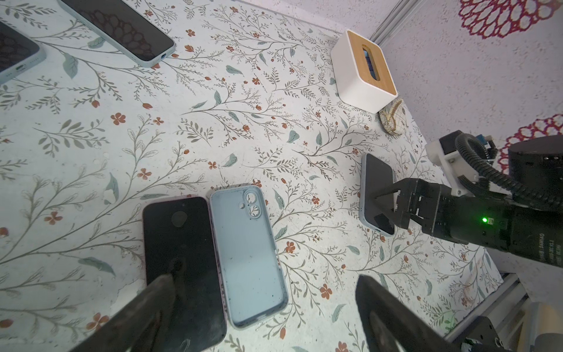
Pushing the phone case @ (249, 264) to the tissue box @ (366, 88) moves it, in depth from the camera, farther
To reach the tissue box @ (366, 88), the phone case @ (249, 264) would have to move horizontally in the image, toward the right.
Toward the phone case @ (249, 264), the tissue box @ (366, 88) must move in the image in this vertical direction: down.
